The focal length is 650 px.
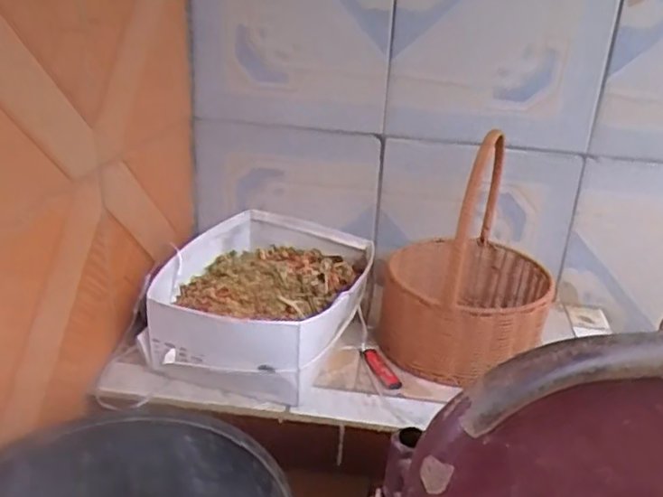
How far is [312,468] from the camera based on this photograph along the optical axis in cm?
80.5

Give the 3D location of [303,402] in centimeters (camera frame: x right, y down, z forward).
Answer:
(-3.4, 18.4, 78.0)

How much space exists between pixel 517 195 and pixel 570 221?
0.093 m

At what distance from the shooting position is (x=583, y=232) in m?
1.013

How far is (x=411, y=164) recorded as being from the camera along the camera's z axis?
3.274ft

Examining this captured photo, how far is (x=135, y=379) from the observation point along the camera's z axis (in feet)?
2.613

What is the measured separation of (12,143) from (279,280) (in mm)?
383

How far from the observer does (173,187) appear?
36.26 inches

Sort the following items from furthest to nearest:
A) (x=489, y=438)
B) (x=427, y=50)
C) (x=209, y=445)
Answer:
(x=427, y=50), (x=209, y=445), (x=489, y=438)

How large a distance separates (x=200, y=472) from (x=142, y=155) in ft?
1.320

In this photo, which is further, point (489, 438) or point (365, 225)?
point (365, 225)

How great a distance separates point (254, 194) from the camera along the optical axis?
1.071 metres

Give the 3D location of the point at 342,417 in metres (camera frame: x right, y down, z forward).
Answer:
(0.013, 0.197, 0.763)

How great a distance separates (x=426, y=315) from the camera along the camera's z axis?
81.7 centimetres

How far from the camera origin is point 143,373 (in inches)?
31.93

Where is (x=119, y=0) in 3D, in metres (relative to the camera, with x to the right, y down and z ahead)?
(-0.173, -0.203, 0.535)

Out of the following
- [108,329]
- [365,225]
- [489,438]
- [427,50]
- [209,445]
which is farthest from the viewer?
[365,225]

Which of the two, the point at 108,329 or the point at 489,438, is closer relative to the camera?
the point at 489,438

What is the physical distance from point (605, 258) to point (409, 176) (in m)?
0.329

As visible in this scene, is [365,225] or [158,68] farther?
[365,225]

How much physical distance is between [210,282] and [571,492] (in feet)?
2.043

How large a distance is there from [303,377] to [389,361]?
143mm

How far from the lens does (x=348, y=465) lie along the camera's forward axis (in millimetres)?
793
